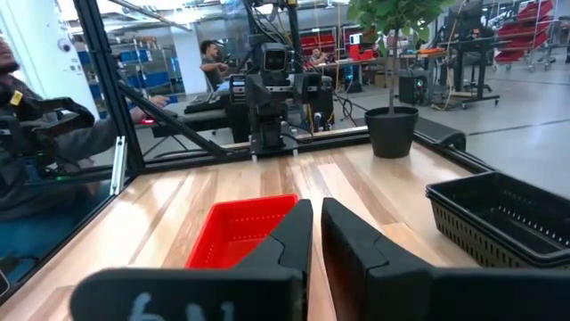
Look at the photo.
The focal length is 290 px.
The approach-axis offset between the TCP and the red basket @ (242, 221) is 24.2 centimetres.
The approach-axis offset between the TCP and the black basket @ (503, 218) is 23.8 centimetres.
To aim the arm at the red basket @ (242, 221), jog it 6.9 centimetres to the left and 15.4 centimetres down.
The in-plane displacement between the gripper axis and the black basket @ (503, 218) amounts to 27.8 centimetres to the right and 14.8 centimetres down.
